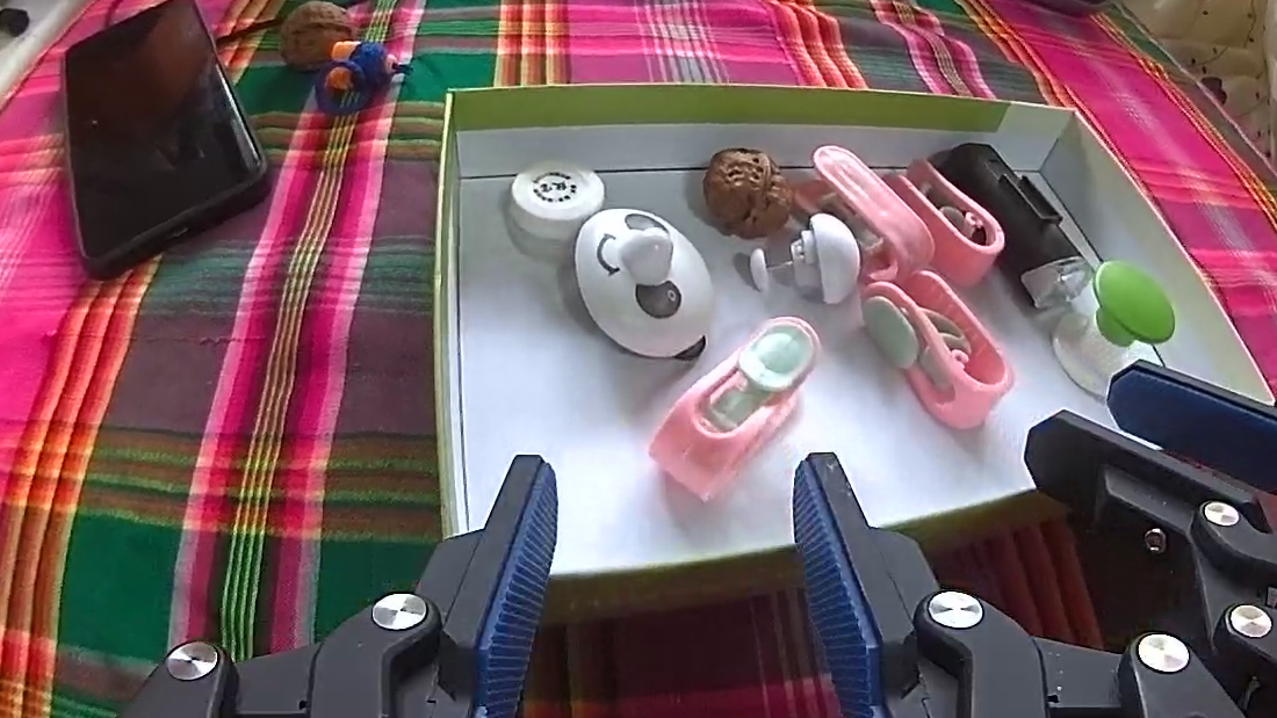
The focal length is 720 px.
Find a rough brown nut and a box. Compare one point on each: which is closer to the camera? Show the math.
Rough brown nut: pixel (747, 191), depth: about 20.7 cm
Box: pixel (528, 375), depth: about 18.0 cm
Comparison: 18.0 < 20.7
Answer: box
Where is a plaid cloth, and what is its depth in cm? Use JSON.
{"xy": [70, 474], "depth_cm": 13.8}
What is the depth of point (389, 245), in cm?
20.4
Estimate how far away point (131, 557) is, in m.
0.130
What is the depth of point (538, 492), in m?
0.112
